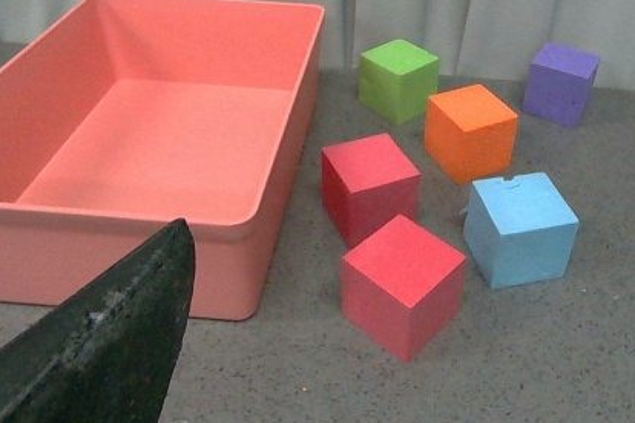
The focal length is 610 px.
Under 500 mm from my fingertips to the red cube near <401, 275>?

yes

